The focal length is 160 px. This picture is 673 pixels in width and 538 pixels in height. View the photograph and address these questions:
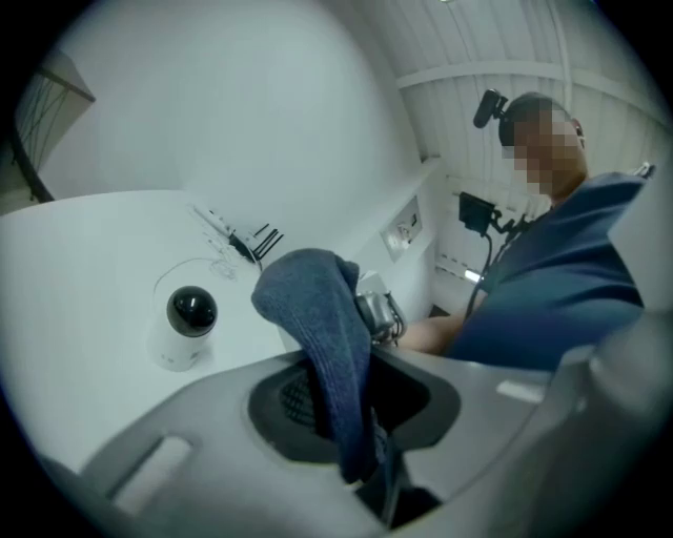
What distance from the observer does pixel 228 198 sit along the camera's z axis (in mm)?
758

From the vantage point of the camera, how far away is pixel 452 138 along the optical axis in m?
1.118

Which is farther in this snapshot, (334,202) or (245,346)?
(334,202)

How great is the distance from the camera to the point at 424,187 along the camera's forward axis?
1350mm

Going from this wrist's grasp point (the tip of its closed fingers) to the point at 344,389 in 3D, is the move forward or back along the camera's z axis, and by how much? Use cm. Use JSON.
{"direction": "back", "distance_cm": 3.2}

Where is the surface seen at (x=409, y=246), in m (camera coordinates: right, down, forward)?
(0.696, -0.219, 1.562)

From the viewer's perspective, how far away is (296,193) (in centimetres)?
95.3

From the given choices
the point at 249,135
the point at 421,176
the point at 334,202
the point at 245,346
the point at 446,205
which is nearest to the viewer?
the point at 245,346

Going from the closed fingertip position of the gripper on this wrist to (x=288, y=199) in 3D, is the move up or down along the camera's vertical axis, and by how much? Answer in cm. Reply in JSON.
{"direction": "up", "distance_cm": 49.5}

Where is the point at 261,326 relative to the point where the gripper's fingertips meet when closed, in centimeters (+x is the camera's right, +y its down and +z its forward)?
(-24.0, 11.6, 30.1)

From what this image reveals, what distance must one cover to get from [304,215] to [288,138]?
1.680 feet

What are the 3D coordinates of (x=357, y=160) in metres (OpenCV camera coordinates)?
(0.110, -0.810, 1.059)

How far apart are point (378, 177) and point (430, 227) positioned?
905 millimetres

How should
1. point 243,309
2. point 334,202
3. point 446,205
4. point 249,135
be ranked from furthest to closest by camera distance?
point 446,205, point 334,202, point 249,135, point 243,309

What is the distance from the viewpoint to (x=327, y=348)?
0.081 m

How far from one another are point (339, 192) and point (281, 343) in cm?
103.9

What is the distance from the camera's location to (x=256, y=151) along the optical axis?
0.727 m

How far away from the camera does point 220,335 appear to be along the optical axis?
0.260m

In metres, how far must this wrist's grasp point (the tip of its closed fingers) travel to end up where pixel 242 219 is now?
1.019

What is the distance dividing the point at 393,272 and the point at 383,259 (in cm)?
27.1

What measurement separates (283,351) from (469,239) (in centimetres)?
243.1

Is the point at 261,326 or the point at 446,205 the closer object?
the point at 261,326

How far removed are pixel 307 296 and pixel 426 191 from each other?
5.701ft

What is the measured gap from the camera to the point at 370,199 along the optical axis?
1252mm

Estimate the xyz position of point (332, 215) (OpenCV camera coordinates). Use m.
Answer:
(-0.071, -0.386, 1.147)

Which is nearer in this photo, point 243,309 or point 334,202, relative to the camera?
point 243,309

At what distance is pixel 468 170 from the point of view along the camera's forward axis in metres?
1.250
